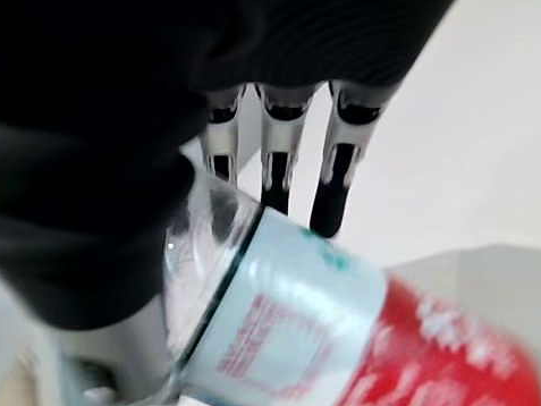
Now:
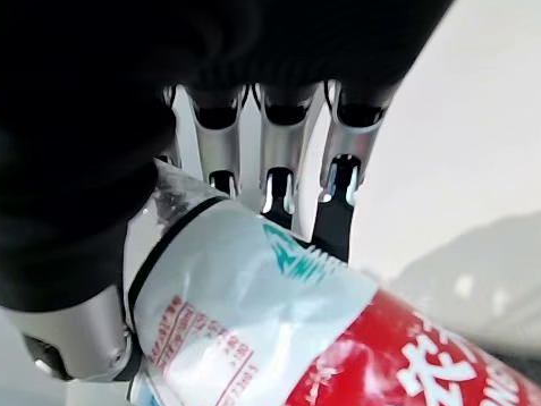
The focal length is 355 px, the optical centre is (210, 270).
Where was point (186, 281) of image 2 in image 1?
moved
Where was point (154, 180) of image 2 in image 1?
on the gripper
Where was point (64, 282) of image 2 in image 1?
on the gripper
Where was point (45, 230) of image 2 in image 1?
on the gripper
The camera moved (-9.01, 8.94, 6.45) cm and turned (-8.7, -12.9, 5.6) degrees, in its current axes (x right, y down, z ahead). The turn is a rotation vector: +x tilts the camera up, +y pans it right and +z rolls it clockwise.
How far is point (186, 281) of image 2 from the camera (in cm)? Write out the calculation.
Same point in image 1: it moved, so can't triangulate
Estimated depth ≈ 9.2 cm
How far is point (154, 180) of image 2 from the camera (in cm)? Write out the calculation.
Same point in image 1: it moves with the camera, so can't triangulate
Estimated depth ≈ 7.0 cm
